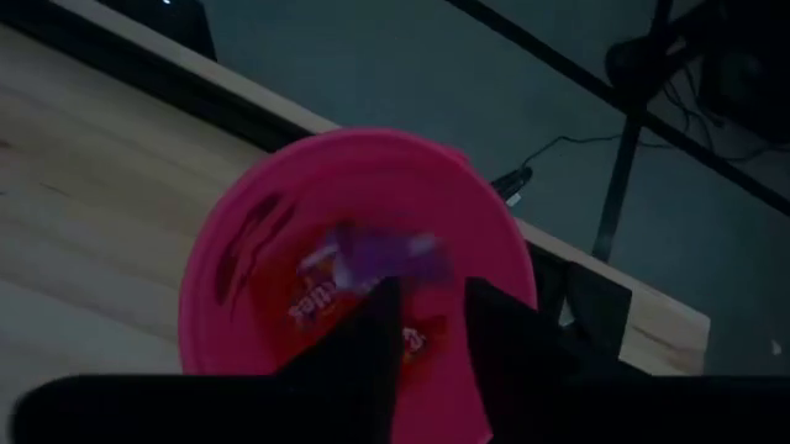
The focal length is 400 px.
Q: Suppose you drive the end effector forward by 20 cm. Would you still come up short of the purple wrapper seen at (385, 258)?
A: no
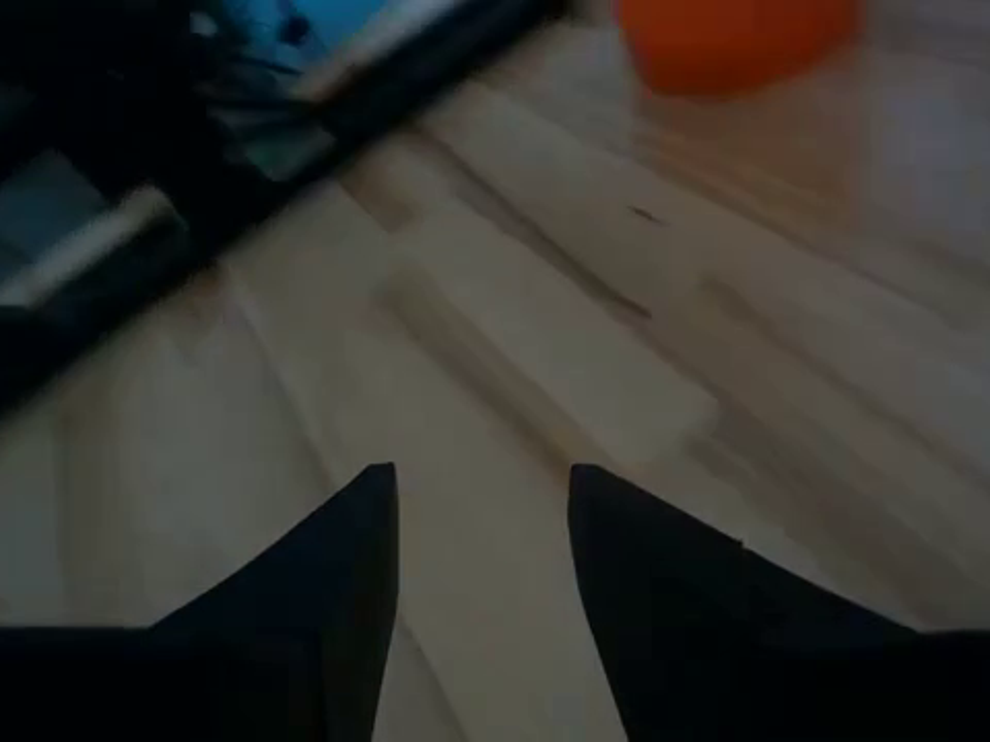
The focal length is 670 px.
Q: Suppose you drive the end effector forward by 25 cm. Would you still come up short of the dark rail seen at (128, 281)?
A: yes
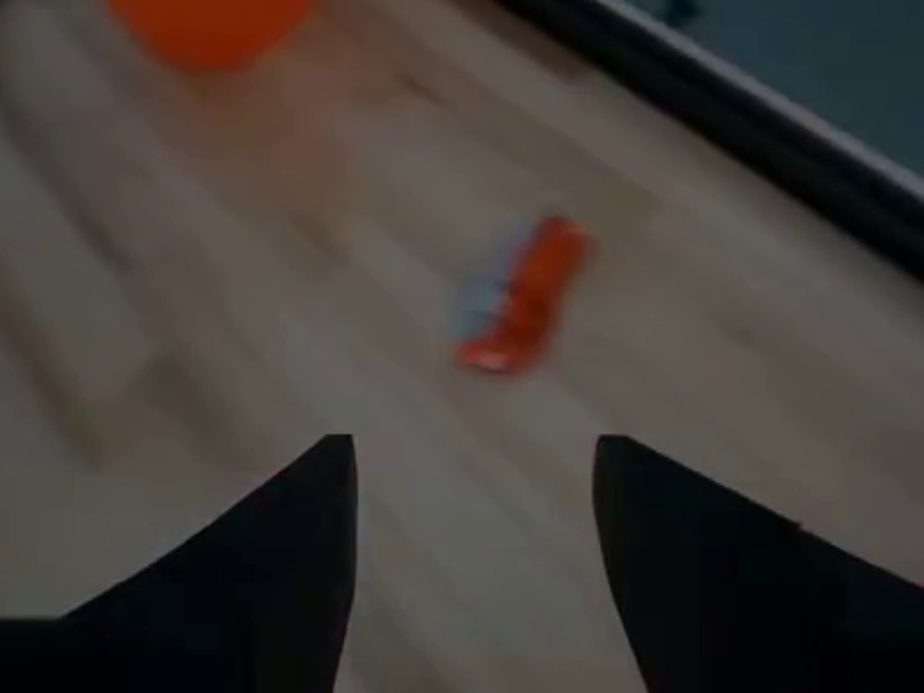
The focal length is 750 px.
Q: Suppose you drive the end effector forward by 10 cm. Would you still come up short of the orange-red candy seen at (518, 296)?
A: yes
